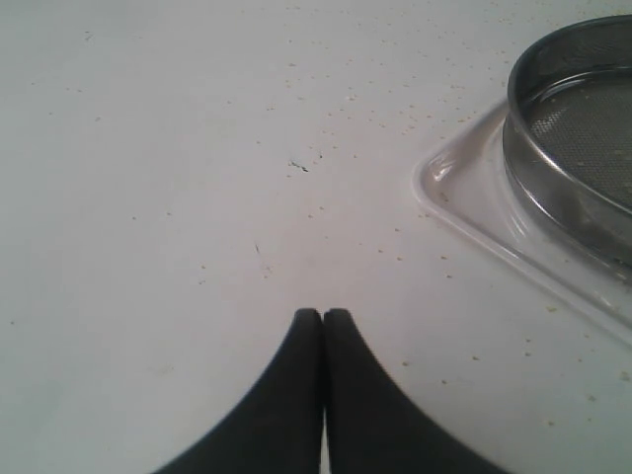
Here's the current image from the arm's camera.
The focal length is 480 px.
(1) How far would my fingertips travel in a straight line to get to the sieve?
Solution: Estimated at 27.1 centimeters.
